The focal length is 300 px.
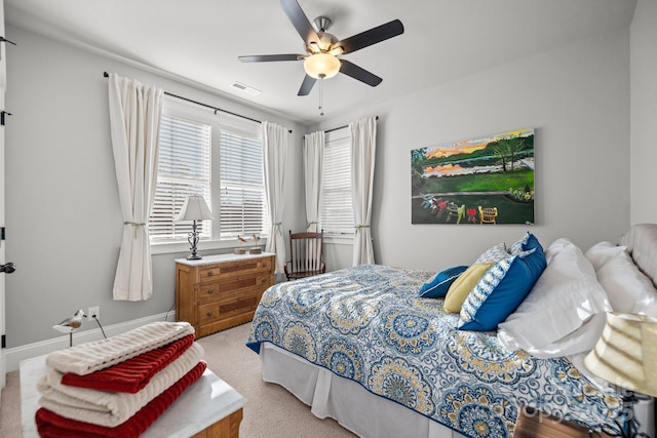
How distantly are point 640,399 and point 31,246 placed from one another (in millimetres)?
3830

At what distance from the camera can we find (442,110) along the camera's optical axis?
11.3 ft

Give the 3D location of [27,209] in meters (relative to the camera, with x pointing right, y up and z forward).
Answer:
(-2.54, 0.08, 2.50)

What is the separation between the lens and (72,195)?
8.95 feet

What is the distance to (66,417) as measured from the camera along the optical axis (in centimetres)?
74

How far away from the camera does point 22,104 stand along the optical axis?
2479mm

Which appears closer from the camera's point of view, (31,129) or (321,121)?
(31,129)

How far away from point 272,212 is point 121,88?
7.24 ft

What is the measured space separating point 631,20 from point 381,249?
10.2 feet

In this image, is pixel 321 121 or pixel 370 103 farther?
pixel 321 121

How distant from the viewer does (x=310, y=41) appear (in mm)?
2139

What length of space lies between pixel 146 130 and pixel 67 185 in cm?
86

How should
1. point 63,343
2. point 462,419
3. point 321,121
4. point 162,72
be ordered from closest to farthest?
1. point 462,419
2. point 63,343
3. point 162,72
4. point 321,121

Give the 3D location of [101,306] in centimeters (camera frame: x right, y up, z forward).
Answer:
(-221, -85, 289)

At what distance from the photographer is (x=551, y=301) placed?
1.24 meters

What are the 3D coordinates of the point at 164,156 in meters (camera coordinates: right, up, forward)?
(-1.85, 0.71, 3.35)

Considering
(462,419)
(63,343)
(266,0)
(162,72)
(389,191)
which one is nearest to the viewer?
(462,419)

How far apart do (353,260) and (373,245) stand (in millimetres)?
333

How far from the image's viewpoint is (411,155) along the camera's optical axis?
146 inches

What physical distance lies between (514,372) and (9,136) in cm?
379

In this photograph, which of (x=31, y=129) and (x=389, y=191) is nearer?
(x=31, y=129)

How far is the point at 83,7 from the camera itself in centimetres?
226

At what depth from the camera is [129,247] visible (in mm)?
2928
